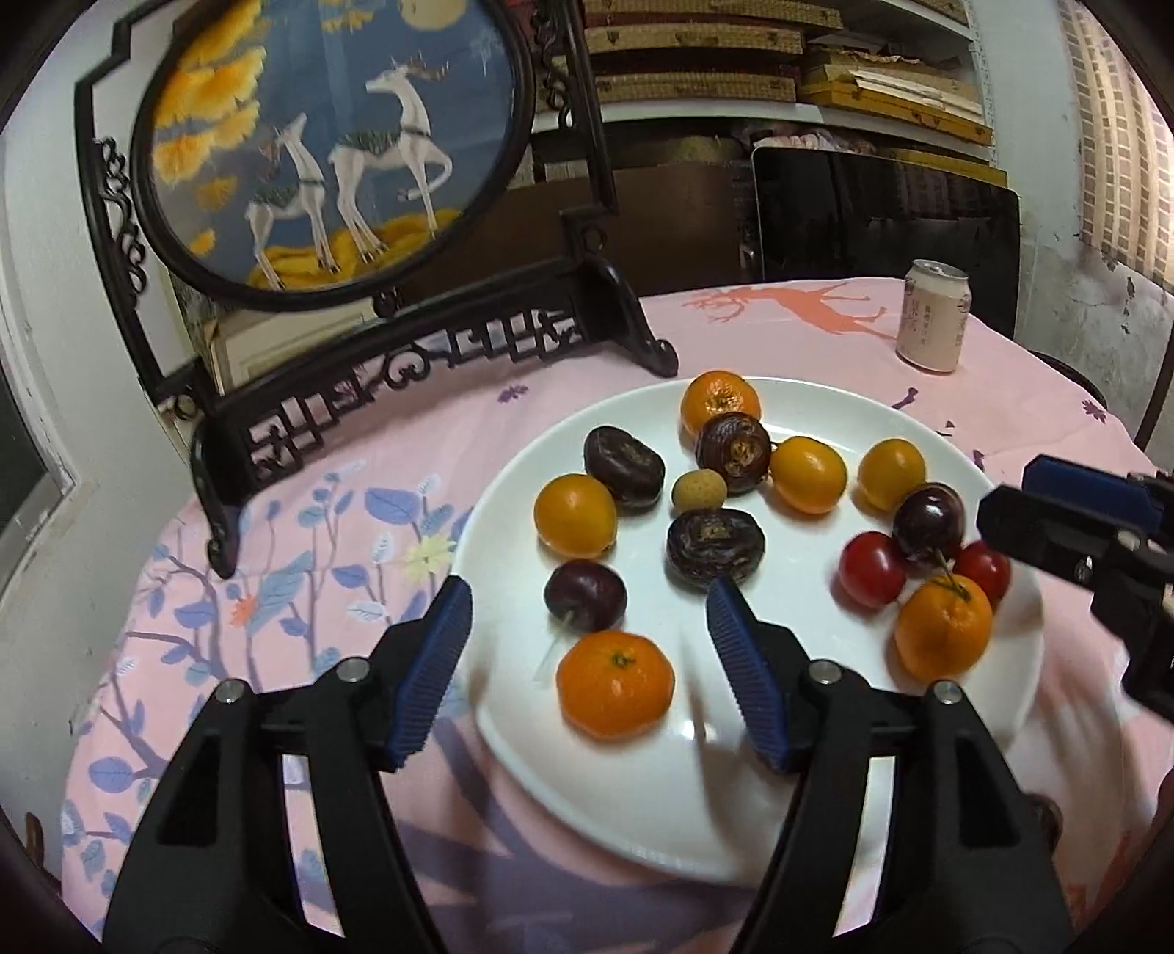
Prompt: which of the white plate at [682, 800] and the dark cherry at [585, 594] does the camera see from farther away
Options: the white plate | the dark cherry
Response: the dark cherry

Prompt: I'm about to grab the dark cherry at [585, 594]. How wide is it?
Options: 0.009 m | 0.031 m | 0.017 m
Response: 0.031 m

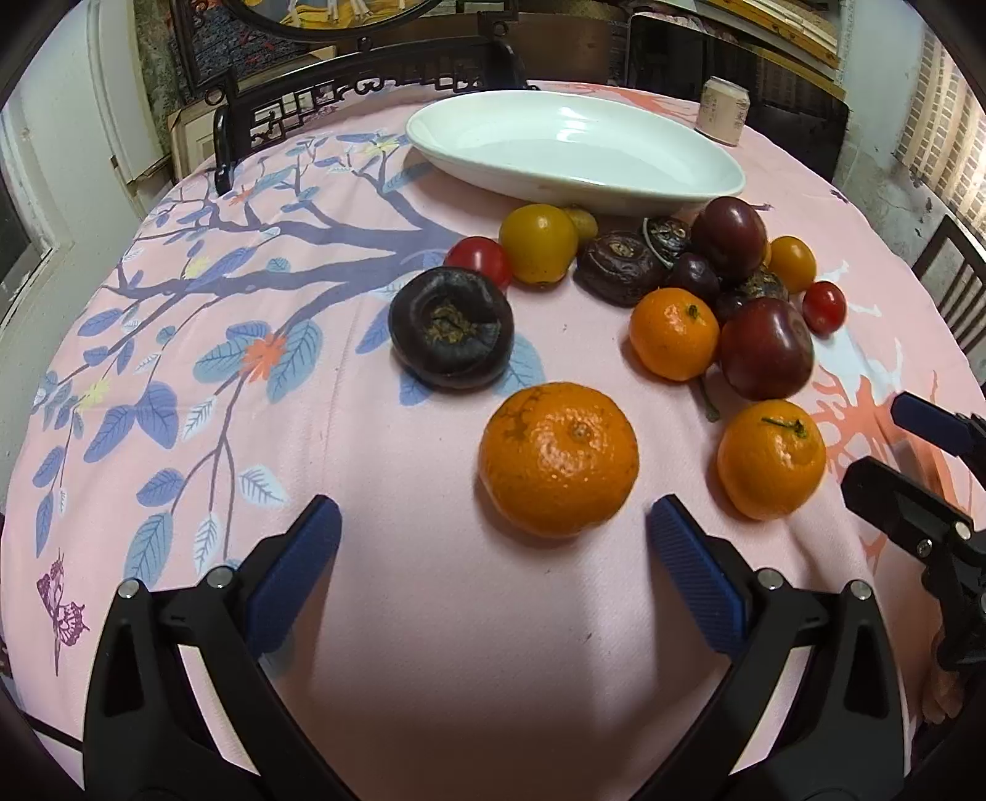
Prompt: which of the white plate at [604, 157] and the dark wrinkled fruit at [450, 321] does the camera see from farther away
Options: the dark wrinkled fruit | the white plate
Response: the white plate

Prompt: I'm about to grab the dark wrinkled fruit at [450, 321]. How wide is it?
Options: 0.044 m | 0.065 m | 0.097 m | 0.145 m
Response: 0.044 m

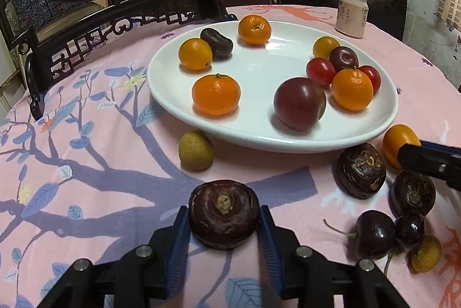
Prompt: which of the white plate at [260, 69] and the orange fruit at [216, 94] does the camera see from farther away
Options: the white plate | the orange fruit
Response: the white plate

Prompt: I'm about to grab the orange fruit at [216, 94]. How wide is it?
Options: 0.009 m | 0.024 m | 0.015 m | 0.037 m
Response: 0.037 m

